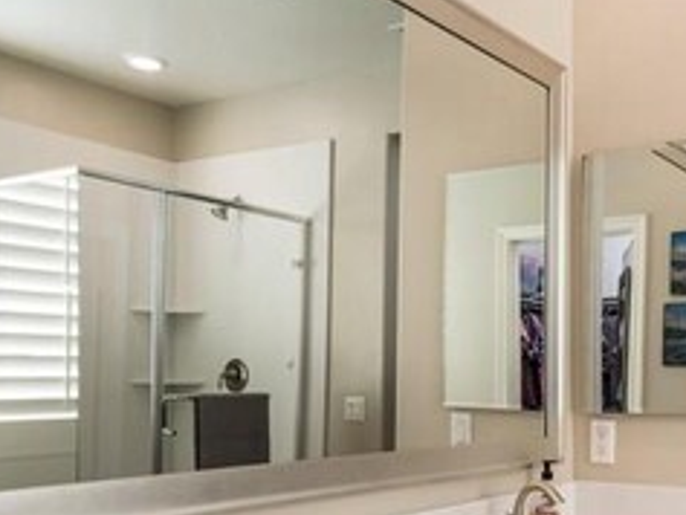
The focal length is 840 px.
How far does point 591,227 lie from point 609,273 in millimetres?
138

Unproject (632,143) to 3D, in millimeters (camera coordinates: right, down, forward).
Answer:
(773, -314, 2217)

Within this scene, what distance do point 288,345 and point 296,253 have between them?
168mm

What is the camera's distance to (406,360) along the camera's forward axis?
1.82 metres

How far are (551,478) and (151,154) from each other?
1.28 m

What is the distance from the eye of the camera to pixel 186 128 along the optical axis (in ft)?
4.98

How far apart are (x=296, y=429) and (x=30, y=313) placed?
485mm

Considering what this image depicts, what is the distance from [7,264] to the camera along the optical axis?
1.27 meters

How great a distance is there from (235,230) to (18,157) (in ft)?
1.12

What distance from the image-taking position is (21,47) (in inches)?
53.0

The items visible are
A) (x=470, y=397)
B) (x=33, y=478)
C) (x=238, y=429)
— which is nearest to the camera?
(x=33, y=478)

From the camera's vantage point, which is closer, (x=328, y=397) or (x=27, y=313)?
(x=27, y=313)

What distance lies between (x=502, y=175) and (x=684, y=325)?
60cm

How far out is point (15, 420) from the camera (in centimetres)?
126

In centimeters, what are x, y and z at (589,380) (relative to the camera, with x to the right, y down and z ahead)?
(66, 33, 218)

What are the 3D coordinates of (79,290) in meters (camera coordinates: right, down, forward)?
(-0.36, 0.06, 1.36)

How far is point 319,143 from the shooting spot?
170 cm

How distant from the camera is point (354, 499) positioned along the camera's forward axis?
1.68 m

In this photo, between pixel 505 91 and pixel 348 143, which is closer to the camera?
pixel 348 143

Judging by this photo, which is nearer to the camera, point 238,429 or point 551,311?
point 238,429

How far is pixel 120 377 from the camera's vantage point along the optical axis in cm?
137

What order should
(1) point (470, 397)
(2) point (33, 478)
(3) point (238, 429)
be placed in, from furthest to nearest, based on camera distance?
1. (1) point (470, 397)
2. (3) point (238, 429)
3. (2) point (33, 478)

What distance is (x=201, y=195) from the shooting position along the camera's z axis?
4.97 ft
